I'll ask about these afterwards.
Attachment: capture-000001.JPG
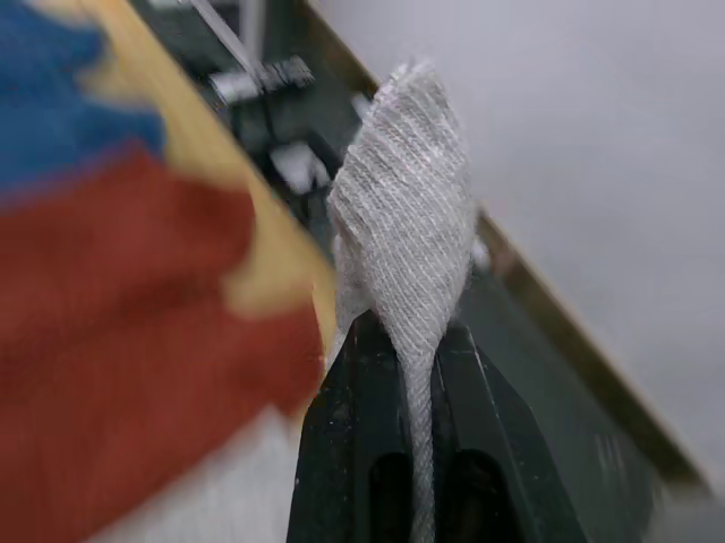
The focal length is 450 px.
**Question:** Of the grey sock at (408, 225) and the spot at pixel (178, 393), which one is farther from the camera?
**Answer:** The spot at pixel (178, 393).

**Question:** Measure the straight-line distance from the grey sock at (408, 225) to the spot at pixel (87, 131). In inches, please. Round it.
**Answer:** 9 inches.

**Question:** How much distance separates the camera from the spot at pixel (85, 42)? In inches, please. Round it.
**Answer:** 11 inches.

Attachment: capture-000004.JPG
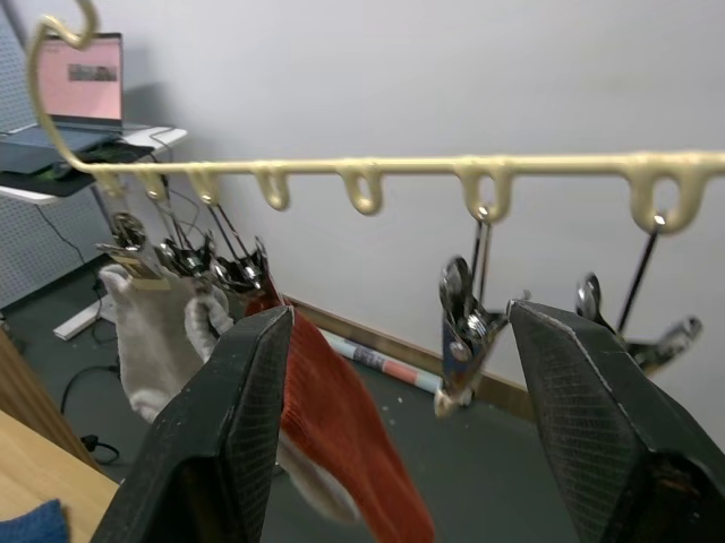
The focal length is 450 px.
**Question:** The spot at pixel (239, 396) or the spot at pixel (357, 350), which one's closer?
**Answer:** The spot at pixel (239, 396).

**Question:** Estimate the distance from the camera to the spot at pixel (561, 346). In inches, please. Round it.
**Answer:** 3 inches.

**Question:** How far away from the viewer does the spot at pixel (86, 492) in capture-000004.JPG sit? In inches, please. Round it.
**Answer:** 13 inches.

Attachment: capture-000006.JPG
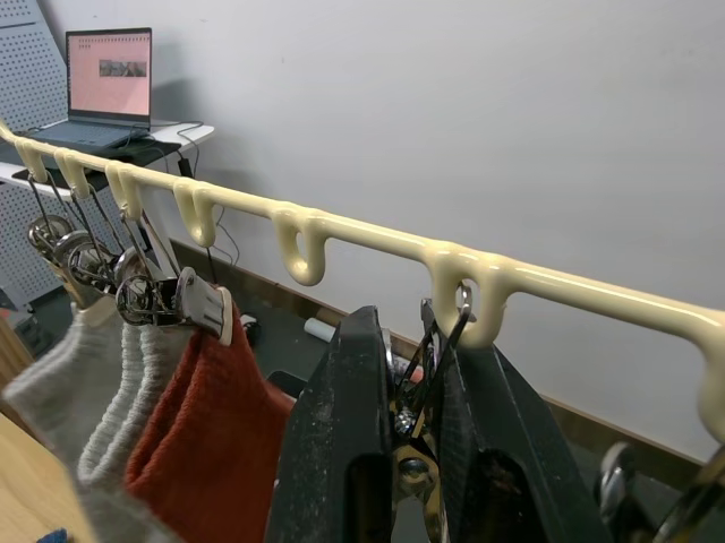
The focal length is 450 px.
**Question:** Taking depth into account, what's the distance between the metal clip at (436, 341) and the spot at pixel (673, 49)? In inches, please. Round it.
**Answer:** 29 inches.

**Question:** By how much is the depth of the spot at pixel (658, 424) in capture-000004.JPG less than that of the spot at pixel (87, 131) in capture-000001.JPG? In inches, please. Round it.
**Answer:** 7 inches.

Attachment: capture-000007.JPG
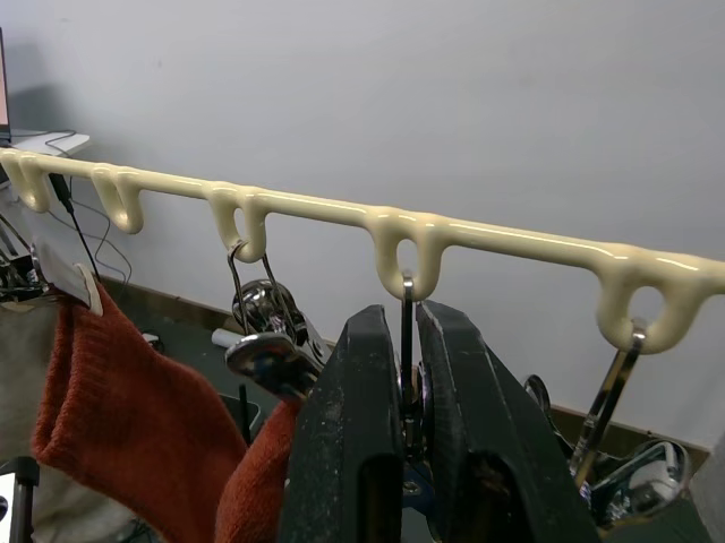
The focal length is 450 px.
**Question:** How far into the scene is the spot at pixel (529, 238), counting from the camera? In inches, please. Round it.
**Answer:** 4 inches.

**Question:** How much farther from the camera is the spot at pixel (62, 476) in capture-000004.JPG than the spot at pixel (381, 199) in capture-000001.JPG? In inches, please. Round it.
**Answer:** 10 inches.

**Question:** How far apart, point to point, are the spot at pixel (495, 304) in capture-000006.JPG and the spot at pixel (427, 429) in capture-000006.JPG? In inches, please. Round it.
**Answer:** 1 inch.

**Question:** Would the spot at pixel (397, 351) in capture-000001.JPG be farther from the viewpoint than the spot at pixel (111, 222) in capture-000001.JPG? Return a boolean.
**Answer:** False

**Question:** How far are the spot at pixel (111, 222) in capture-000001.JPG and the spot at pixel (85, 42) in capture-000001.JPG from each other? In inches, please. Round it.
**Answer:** 6 inches.

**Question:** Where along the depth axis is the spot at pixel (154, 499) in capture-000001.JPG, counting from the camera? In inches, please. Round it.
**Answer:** 6 inches.

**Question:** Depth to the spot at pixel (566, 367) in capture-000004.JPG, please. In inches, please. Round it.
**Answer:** 3 inches.

